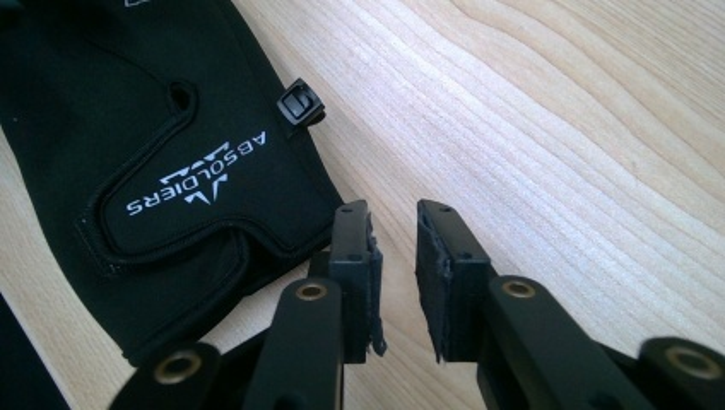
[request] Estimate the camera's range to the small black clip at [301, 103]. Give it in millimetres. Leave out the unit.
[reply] 126
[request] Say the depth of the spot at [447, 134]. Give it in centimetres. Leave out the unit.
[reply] 15.5
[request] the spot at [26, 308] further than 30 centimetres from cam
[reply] nope
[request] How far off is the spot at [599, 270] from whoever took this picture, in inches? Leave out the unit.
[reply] 5.4
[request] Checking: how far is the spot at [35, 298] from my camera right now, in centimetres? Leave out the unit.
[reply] 14.6
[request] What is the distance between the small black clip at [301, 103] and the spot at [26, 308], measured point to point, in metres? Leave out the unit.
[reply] 0.136
